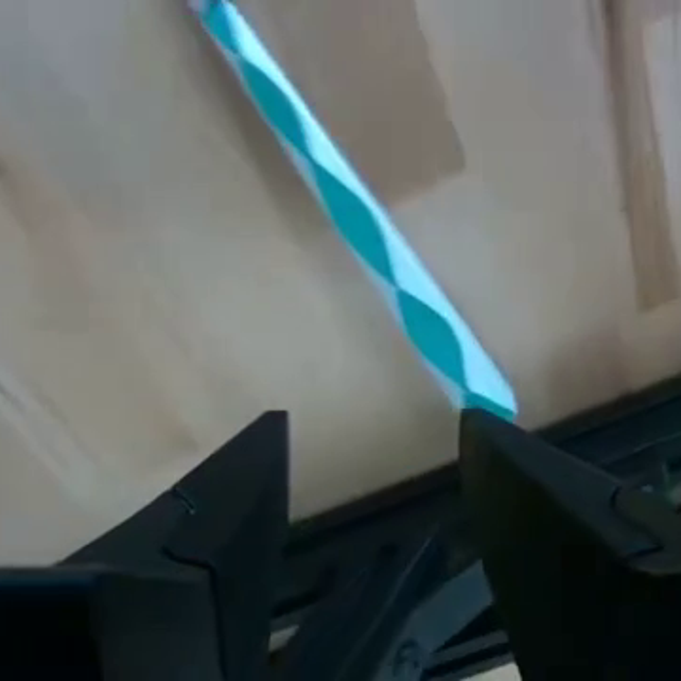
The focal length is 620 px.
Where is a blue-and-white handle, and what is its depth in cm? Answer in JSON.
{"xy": [468, 375], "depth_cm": 16.2}
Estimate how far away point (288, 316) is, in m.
0.16
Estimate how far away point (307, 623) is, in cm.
16.0
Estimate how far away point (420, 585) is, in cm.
16.5
